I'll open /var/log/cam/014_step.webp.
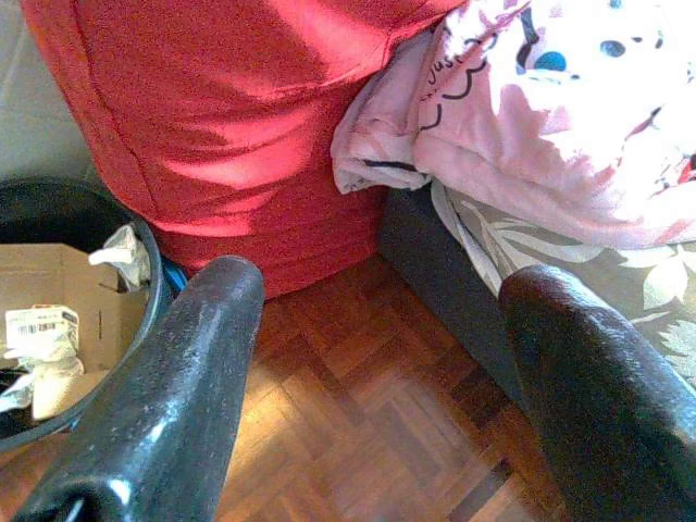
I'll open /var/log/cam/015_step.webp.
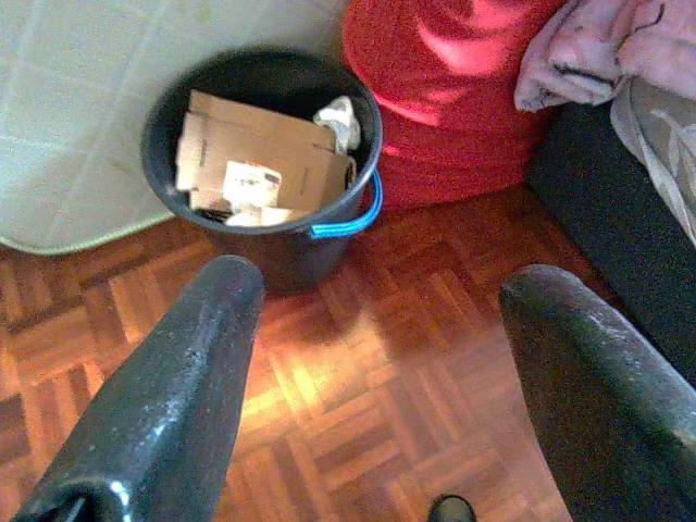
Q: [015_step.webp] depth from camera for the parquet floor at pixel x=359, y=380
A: 27.9 in.
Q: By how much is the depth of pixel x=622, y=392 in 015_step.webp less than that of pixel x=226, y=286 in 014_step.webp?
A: 0.9 in.
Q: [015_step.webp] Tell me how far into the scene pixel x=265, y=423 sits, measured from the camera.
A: 26.8 in.
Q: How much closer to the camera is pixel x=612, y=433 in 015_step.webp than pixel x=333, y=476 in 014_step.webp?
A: 23.4 in.
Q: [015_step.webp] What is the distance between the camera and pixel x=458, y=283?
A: 30.7 in.
